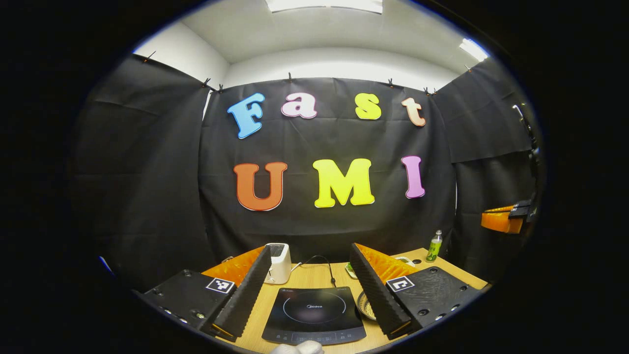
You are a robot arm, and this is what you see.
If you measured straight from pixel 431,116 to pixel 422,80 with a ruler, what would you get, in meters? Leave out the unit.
0.587

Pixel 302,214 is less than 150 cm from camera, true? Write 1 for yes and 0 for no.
1

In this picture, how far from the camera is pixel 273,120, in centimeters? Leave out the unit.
87.4

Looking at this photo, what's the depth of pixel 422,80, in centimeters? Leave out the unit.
95.1

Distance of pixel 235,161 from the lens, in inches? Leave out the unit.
32.8

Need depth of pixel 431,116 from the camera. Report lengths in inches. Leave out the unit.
34.2

